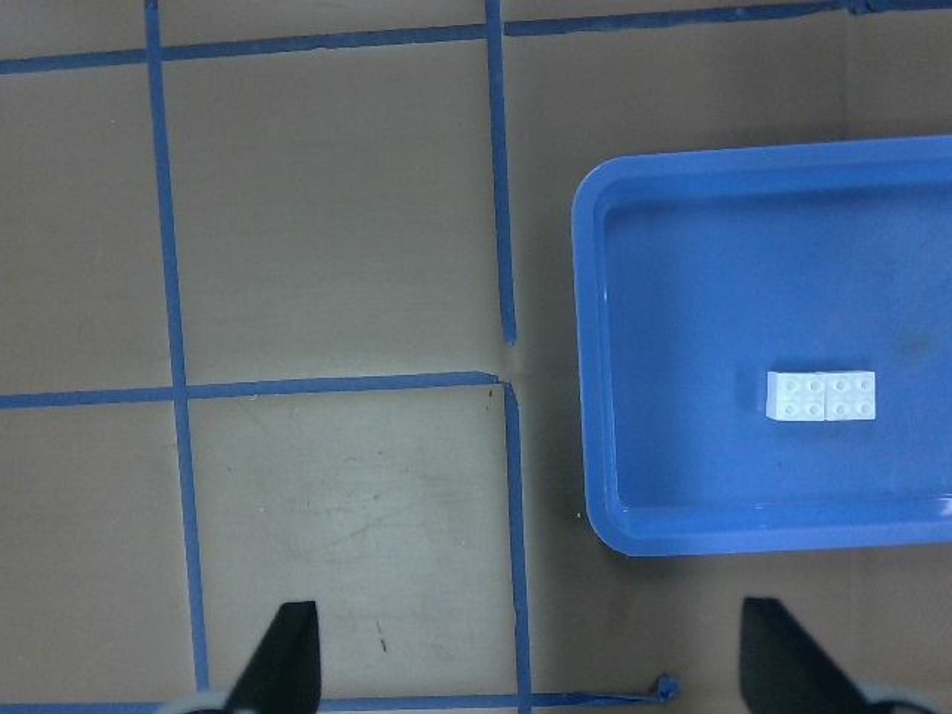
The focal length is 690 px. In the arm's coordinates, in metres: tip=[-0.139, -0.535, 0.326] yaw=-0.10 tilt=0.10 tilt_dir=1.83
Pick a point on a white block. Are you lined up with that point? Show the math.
White block: at (795, 393)
Where the gripper would land: (517, 428)
Gap right in the picture: about 0.186 m
Gap up in the picture: about 0.025 m
Picture right, in the arm's axes = (cos(yaw), sin(yaw)) = (cos(-0.10), sin(-0.10)) = (0.995, -0.100)
Picture up, in the arm's axes = (-sin(yaw), cos(yaw)) = (0.100, 0.995)
Move = gap right * picture right + gap up * picture up = 0.186 * (0.995, -0.100) + 0.025 * (0.100, 0.995) = (0.188, 0.006) m
New position = tip + move = (-0.139, -0.535) + (0.188, 0.006) = (0.049, -0.529) m
Length of the move = sqrt(0.188^2 + 0.006^2) = 0.188 m
Lined up (within 0.02 m)? 0.188 >= 0.02, so no
